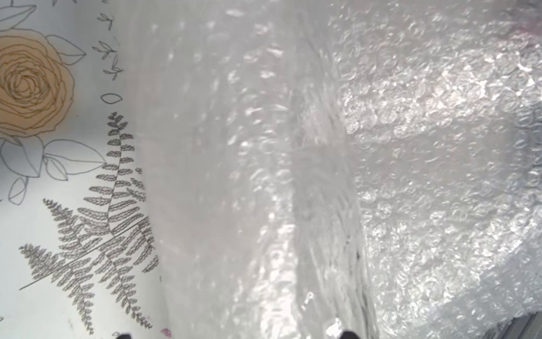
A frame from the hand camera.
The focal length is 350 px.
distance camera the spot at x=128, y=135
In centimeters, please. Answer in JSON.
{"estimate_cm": 15.9}

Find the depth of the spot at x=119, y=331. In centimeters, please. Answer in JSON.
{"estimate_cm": 16.4}

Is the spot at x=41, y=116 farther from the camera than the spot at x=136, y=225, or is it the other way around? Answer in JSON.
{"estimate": "spot at x=136, y=225"}

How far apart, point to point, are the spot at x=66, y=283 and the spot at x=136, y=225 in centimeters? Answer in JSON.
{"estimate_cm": 3.7}

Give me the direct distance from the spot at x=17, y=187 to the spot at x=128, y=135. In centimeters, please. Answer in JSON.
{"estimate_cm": 5.0}

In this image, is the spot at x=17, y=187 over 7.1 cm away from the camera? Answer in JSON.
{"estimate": true}

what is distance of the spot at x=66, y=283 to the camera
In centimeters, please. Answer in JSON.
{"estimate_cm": 14.7}

